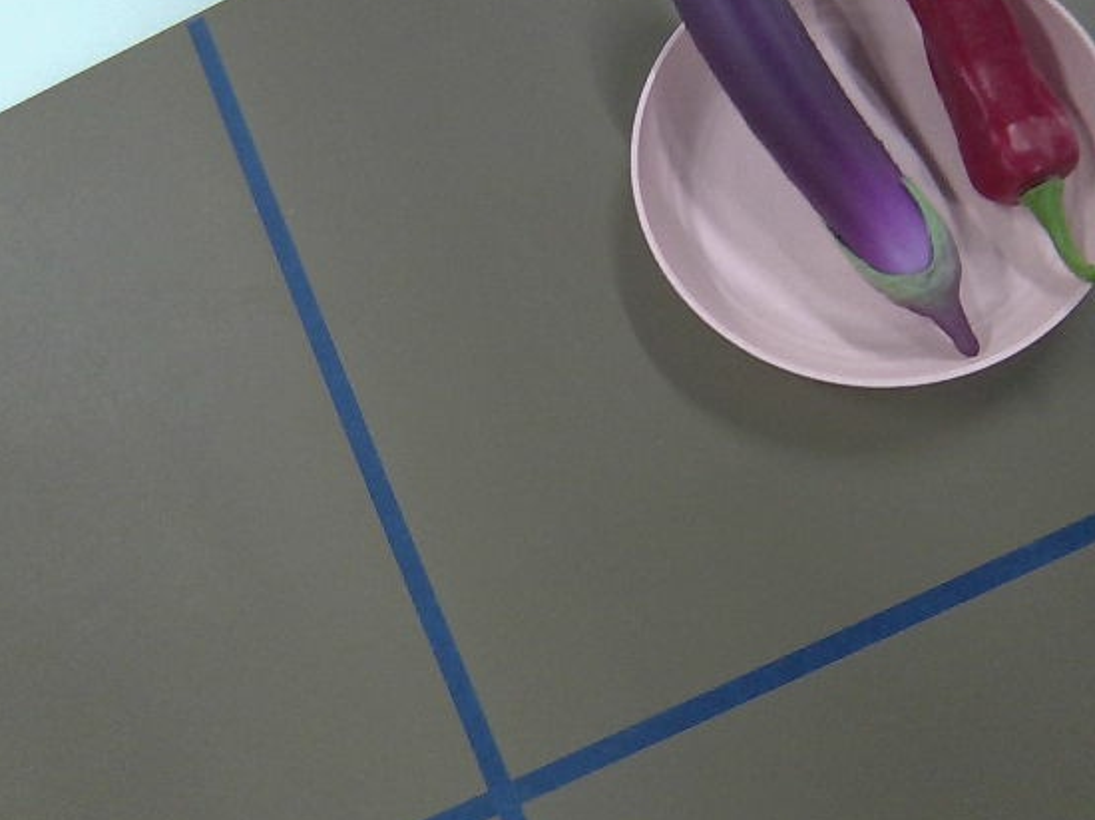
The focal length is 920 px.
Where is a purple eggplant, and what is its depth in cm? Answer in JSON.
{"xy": [745, 26], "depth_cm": 35.7}
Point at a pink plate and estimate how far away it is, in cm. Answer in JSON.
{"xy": [741, 245], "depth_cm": 40.0}
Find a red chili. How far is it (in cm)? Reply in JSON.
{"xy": [1014, 134], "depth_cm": 36.5}
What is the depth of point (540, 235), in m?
0.420
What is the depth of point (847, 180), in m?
0.358
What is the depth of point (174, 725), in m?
0.397
